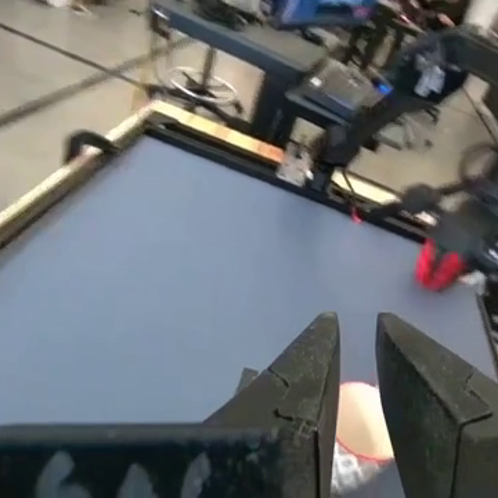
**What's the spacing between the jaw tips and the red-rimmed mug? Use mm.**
335 mm

